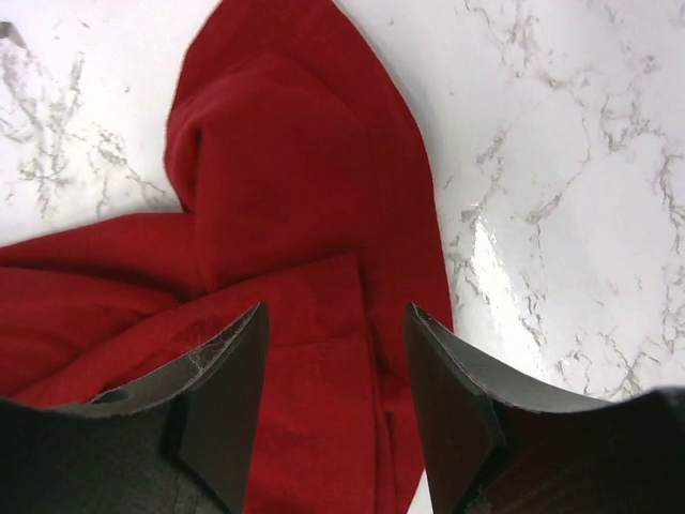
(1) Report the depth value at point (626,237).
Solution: Around 16.9 centimetres
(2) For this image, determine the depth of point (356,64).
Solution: Around 17.5 centimetres
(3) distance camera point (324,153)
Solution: Around 17.0 centimetres
